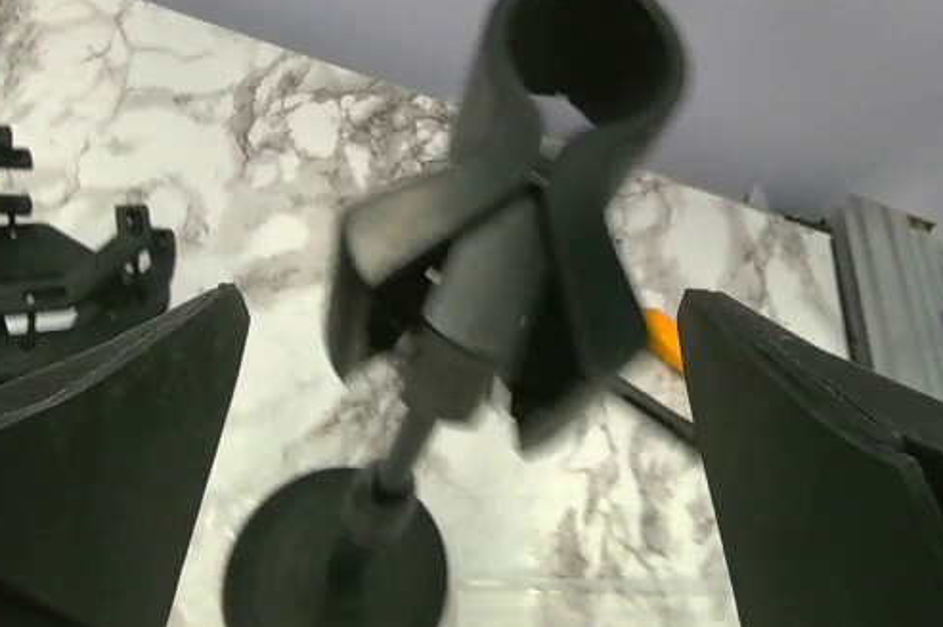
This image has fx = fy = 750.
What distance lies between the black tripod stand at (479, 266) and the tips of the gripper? 2.7 centimetres
